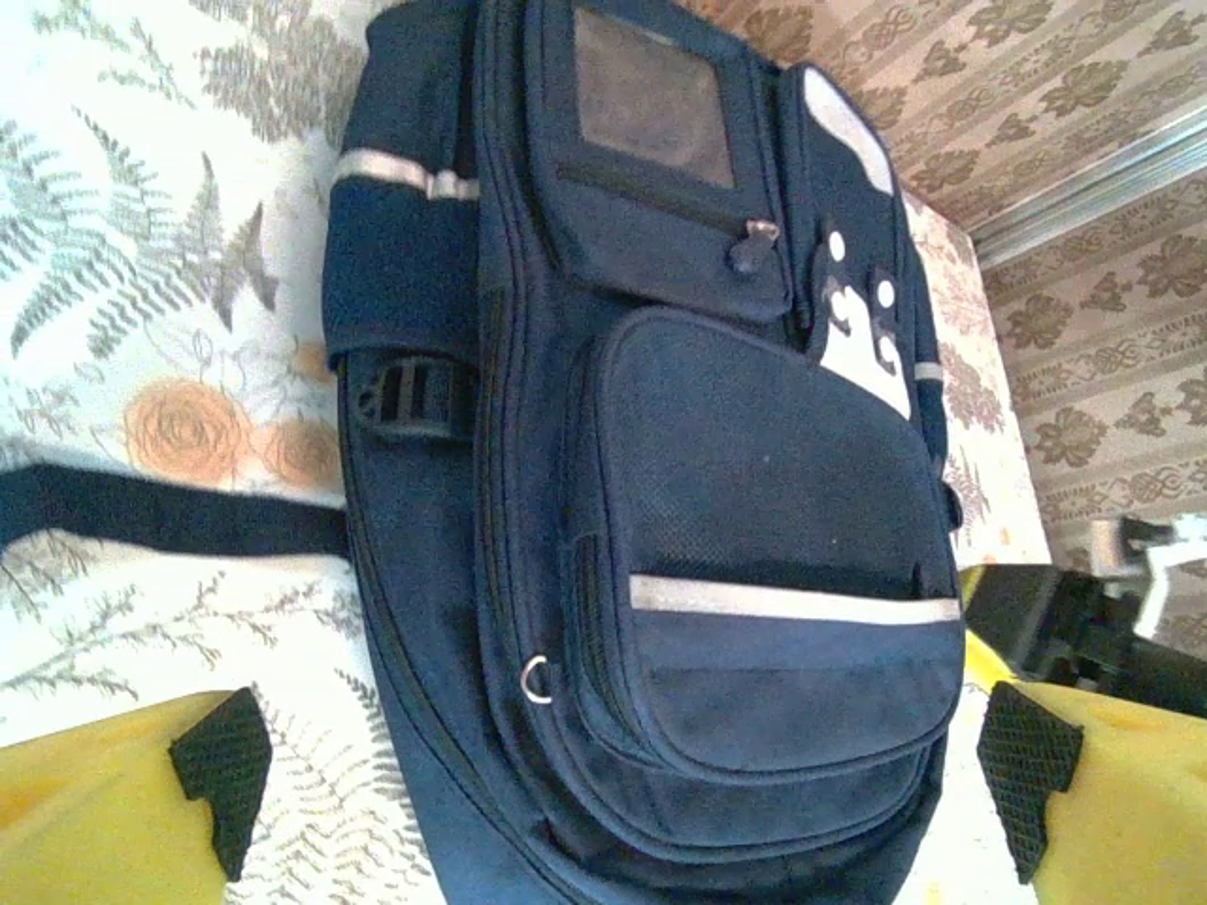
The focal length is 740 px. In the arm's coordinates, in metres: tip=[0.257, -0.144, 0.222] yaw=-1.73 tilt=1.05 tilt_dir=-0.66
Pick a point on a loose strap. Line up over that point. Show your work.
Loose strap: at (170, 510)
Going straight down, the gripper lands at: (225, 755)
Gap right in the picture: about -0.033 m
Gap up in the picture: about 0.079 m
Picture right, in the arm's axes = (cos(yaw), sin(yaw)) = (cos(-1.73), sin(-1.73)) = (-0.159, -0.987)
Picture up, in the arm's axes = (-sin(yaw), cos(yaw)) = (0.987, -0.159)
Move = gap right * picture right + gap up * picture up = -0.033 * (-0.159, -0.987) + 0.079 * (0.987, -0.159) = (0.083, 0.020) m
Goal = tip + move = (0.257, -0.144) + (0.083, 0.020) = (0.340, -0.124) m
Length of the move = sqrt(0.083^2 + 0.020^2) = 0.085 m
Lined up before the move (within 0.02 m)? 0.085 >= 0.02, so no
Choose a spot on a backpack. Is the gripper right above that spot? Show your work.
Backpack: at (736, 510)
Going straight down, the gripper lands at: (225, 755)
Gap right in the picture: about 0.128 m
Gap up in the picture: about 0.079 m
Picture right, in the arm's axes = (cos(yaw), sin(yaw)) = (cos(-1.73), sin(-1.73)) = (-0.159, -0.987)
Picture up, in the arm's axes = (-sin(yaw), cos(yaw)) = (0.987, -0.159)
Move = gap right * picture right + gap up * picture up = 0.128 * (-0.159, -0.987) + 0.079 * (0.987, -0.159) = (0.058, -0.139) m
Goal = tip + move = (0.257, -0.144) + (0.058, -0.139) = (0.315, -0.283) m
Length of the move = sqrt(0.058^2 + (-0.139)^2) = 0.151 m
Lined up (within 0.02 m)? 0.151 >= 0.02, so no
